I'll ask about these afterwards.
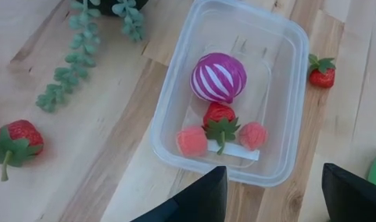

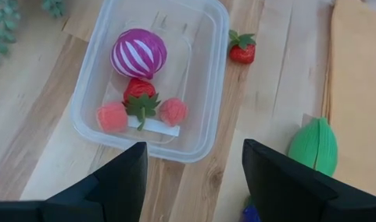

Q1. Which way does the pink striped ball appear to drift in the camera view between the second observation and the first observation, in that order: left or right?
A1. right

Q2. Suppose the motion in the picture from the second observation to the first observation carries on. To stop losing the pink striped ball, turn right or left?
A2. right

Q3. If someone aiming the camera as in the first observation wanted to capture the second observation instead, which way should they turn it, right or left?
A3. right

